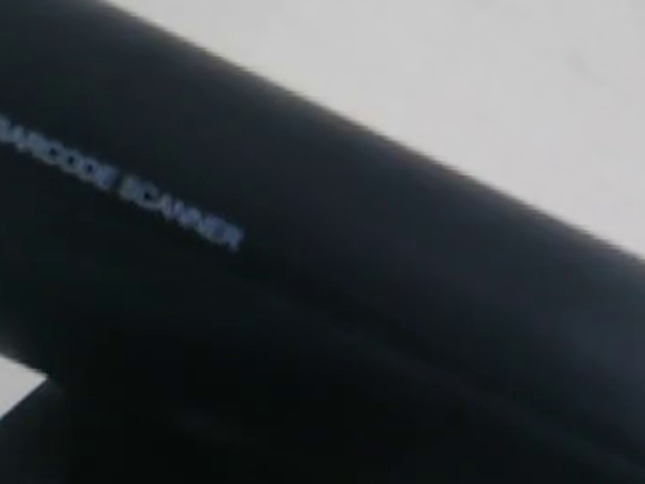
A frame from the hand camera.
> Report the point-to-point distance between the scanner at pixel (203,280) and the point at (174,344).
7 mm
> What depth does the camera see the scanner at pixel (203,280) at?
80 mm
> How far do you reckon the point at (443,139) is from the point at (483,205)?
191 mm
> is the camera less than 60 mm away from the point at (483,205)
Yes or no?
no
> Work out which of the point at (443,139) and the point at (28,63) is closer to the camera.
the point at (28,63)
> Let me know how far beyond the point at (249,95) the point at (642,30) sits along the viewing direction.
220 mm
